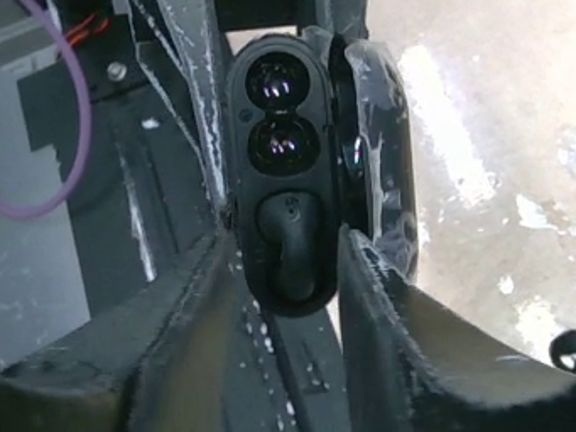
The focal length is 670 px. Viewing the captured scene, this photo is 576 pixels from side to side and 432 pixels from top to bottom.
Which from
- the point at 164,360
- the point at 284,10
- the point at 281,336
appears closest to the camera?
the point at 164,360

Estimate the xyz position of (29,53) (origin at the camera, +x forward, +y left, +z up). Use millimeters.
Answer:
(514, 204, 129)

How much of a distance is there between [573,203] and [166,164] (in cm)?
27.1

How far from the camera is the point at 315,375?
0.417 metres

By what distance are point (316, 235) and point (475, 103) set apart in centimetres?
31.9

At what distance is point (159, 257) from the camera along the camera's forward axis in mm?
450

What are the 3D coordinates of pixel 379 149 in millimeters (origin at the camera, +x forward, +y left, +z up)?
(138, -19, 14)

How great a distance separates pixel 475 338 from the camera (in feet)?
0.282

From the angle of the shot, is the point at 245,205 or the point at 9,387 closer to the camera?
the point at 9,387

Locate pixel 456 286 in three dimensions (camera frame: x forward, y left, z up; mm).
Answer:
(413, -104, -43)

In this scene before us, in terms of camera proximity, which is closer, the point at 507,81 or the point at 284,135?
the point at 284,135

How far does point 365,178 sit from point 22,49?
0.452 m

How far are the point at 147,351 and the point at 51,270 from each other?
0.412 meters

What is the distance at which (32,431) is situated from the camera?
0.048 metres

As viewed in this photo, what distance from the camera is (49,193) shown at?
48.1 cm

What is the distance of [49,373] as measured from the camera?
70 millimetres

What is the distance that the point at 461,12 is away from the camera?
0.460m

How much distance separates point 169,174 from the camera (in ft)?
1.536

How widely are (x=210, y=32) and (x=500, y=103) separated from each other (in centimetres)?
32.5

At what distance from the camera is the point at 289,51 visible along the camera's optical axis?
0.149 metres

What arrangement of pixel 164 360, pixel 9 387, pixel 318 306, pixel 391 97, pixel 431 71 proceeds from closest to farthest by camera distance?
pixel 9 387
pixel 164 360
pixel 391 97
pixel 318 306
pixel 431 71

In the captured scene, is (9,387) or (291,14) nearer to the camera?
(9,387)

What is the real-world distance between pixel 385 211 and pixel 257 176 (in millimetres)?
32
